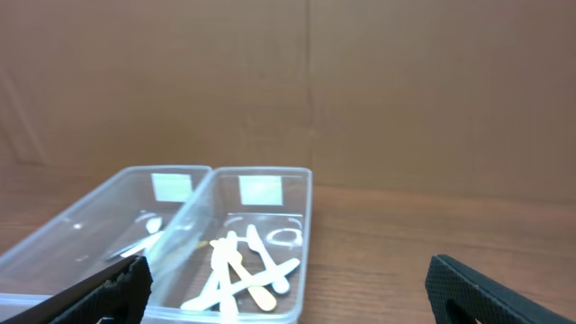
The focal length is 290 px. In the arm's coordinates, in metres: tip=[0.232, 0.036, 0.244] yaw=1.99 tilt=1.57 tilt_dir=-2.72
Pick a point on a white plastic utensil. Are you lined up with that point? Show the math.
White plastic utensil: pixel (281, 284)
Going straight down, the gripper lands: below the picture
Error right in the picture ≈ -0.017 m
Error up in the picture ≈ 0.224 m
Picture right, in the arm's axes = (cos(yaw), sin(yaw)) = (cos(1.99), sin(1.99)) = (-0.407, 0.913)
Picture up, in the arm's axes = (-sin(yaw), cos(yaw)) = (-0.913, -0.407)
Move = error right × picture right + error up × picture up = -0.017 × (-0.407, 0.913) + 0.224 × (-0.913, -0.407) = (-0.198, -0.107) m
Goal = tip + move = (0.232, 0.036) + (-0.198, -0.107) = (0.034, -0.071) m
Length of the move = √((-0.198)² + (-0.107)²) = 0.225 m
Lined up (within 0.02 m)? 0.225 ≥ 0.02, so no
